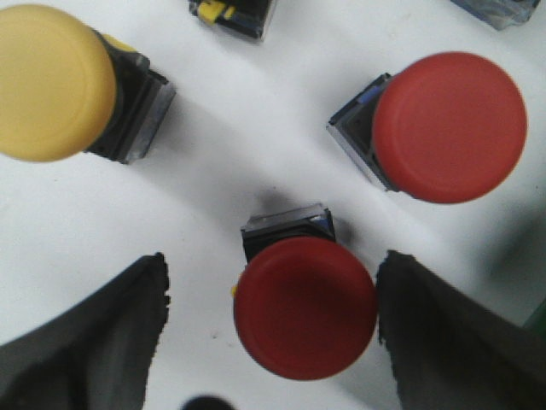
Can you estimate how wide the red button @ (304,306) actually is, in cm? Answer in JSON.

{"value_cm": 3.7}

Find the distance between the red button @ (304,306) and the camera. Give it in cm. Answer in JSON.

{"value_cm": 10.8}

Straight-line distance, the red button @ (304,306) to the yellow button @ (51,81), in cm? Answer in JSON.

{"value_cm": 8.3}

